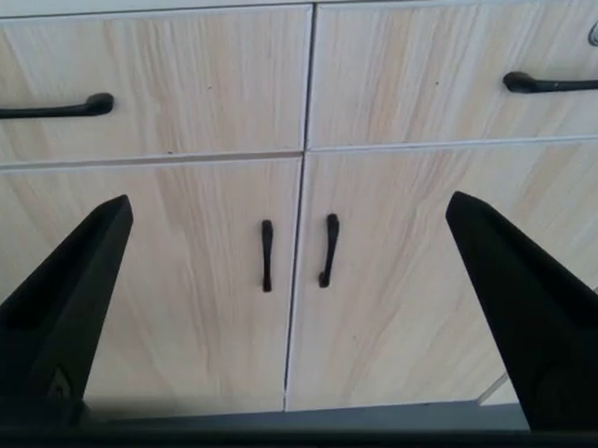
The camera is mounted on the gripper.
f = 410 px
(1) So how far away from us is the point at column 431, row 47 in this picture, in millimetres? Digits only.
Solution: 345
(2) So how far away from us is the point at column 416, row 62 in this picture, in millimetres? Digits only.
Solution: 353
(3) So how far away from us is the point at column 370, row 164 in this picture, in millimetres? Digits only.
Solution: 438
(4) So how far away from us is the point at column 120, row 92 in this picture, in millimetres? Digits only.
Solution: 321
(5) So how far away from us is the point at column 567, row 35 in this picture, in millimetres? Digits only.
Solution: 355
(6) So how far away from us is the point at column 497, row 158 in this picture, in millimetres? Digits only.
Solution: 472
